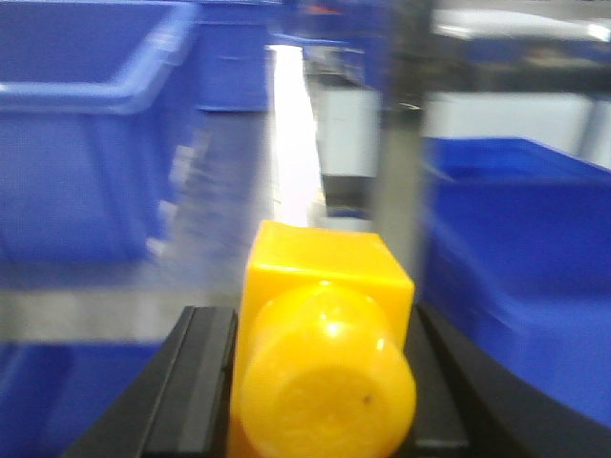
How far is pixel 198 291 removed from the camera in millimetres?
396

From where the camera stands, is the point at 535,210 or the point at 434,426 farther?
the point at 535,210

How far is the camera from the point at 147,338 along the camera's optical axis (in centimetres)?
41.0

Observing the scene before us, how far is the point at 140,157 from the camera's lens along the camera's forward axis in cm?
39.8

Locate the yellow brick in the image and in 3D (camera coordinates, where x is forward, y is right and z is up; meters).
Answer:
[325, 334], at (0.079, 0.003, -0.020)

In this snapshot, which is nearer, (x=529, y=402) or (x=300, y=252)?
(x=529, y=402)

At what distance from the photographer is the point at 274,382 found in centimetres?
7.8

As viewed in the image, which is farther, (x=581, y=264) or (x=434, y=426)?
(x=581, y=264)

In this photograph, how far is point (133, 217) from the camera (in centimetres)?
40.8

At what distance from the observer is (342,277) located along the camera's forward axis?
92 mm

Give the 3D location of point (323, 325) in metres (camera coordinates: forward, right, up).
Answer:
(0.080, 0.003, -0.019)

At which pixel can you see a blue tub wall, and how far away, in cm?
(96, 143), 36.4 cm

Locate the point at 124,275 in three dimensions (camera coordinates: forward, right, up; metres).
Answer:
(0.410, -0.157, -0.052)

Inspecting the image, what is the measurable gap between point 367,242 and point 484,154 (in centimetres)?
108.9

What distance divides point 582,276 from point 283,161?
1.613 feet

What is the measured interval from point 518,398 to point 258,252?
0.05m

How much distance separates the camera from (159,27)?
62.5 cm

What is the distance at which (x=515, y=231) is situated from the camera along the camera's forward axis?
81.2 cm

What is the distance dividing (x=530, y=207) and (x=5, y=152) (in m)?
0.76
